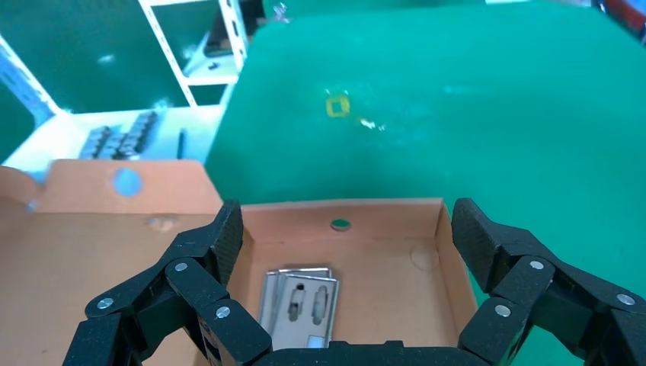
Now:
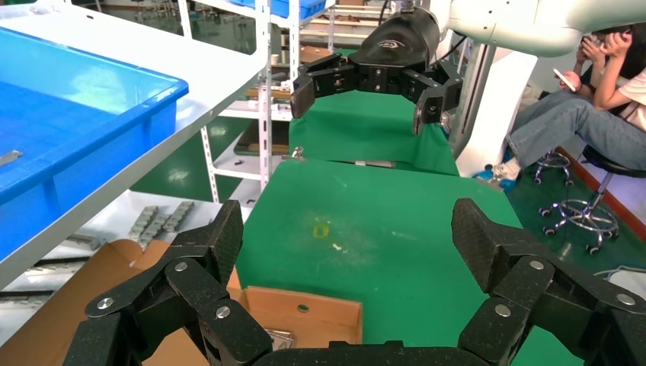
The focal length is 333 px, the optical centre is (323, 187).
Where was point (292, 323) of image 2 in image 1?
[326, 251]
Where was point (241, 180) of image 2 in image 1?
[225, 87]
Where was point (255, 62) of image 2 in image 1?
out of view
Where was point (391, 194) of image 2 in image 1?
[428, 39]
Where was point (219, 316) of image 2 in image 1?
on the gripper
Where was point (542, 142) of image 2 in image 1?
out of view
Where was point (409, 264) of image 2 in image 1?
[486, 129]
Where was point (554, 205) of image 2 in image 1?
hidden
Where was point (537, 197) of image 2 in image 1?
hidden
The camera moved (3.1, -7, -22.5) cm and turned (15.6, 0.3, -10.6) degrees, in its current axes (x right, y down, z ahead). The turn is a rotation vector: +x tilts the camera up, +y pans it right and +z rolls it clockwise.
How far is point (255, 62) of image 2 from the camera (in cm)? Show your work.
Same point in image 1: out of view, so can't triangulate
Depth by eye ~ 65.3 cm
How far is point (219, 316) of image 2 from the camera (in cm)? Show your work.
Same point in image 1: it moves with the camera, so can't triangulate
Depth by eye ~ 8.3 cm
